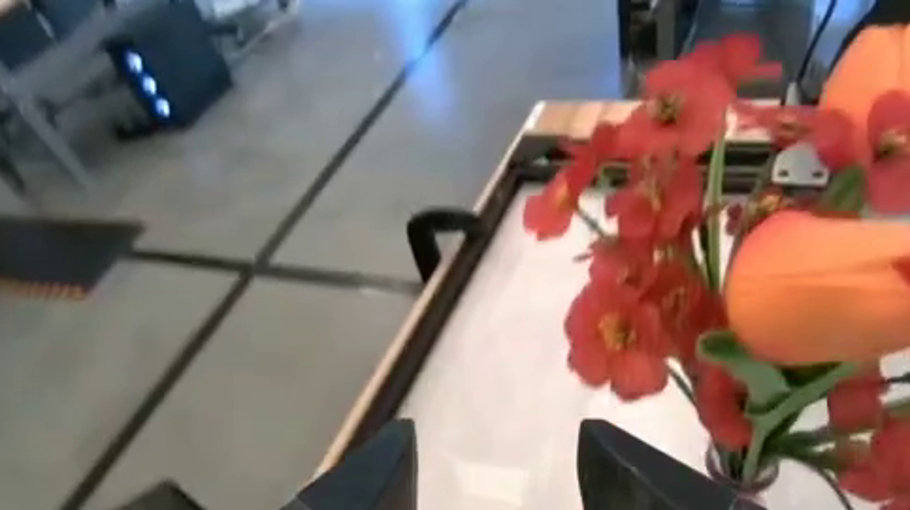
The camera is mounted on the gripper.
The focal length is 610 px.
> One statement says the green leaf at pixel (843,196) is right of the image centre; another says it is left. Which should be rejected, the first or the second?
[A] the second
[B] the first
[A]
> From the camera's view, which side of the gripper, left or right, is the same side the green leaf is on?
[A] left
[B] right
[B]
